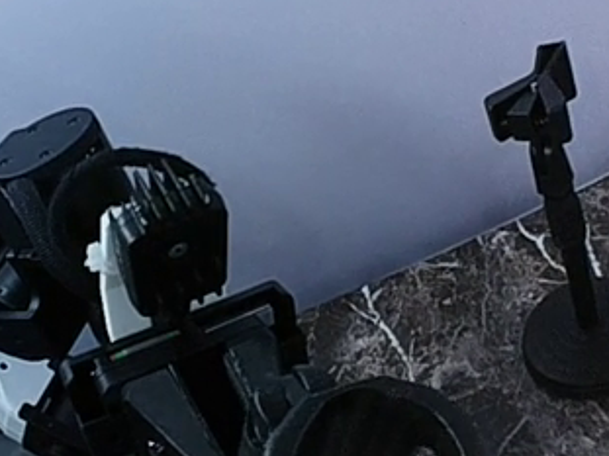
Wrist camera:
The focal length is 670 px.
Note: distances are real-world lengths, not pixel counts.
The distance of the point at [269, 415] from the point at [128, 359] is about 2.4 inches.
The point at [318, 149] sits 24.6 inches from the camera.
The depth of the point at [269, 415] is 9.0 inches.
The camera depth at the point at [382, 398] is 5.0 inches.
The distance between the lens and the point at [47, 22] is 20.7 inches.
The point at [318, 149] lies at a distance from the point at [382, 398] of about 20.0 inches.
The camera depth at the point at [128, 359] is 9.8 inches.
